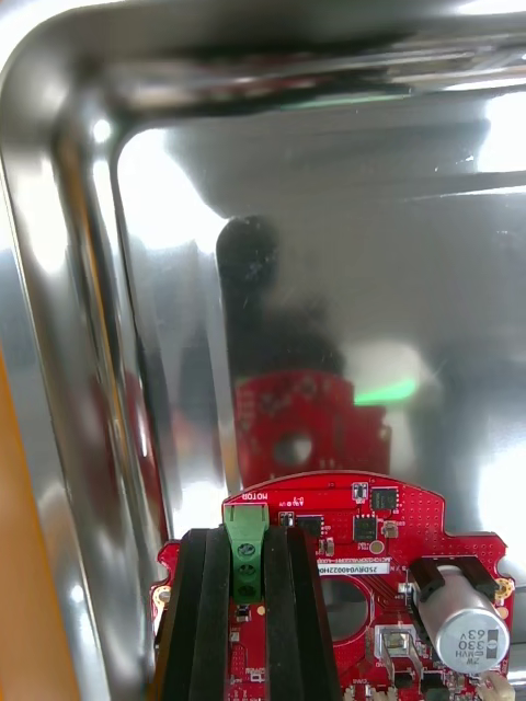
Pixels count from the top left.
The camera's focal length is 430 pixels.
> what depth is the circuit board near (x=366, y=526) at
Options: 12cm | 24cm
12cm
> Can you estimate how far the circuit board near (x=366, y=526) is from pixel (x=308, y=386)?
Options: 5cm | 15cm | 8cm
5cm
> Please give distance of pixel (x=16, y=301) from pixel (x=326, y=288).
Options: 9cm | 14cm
9cm
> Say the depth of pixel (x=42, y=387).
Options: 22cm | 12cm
12cm
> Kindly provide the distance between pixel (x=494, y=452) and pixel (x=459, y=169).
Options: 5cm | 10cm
10cm
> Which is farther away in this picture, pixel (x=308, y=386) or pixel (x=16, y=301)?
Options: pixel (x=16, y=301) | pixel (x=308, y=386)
pixel (x=308, y=386)
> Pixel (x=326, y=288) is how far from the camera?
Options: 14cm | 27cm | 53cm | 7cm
14cm
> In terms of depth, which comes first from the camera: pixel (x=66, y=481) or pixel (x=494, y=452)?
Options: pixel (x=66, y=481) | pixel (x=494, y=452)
pixel (x=66, y=481)
